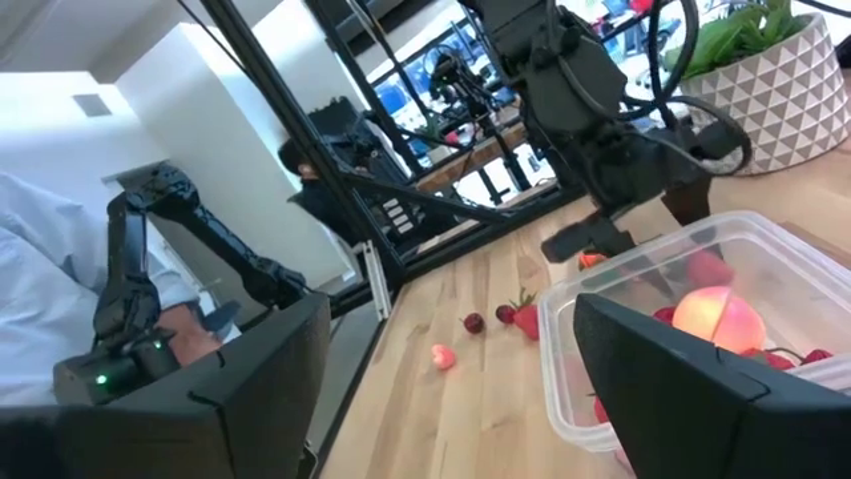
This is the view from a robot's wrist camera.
Operator check: the small red strawberry located at (507, 312) left or right of TCP?
[A] left
[B] right
[B]
lateral/vertical alignment correction for the pink-orange peach located at (716, 317)
[A] right by 17 centimetres, down by 8 centimetres
[B] left by 17 centimetres, down by 8 centimetres
[C] right by 17 centimetres, up by 8 centimetres
[D] left by 17 centimetres, up by 8 centimetres
[A]
Would a 7 centimetres advance of the TCP along its approach vector fall short of the pink-orange peach located at (716, 317)?
[A] No
[B] Yes
[B]
